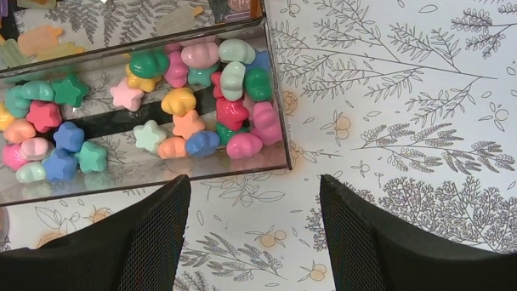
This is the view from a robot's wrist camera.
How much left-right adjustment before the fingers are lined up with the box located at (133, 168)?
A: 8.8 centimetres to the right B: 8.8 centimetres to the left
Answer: B
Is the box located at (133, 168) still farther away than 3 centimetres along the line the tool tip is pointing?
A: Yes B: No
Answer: A
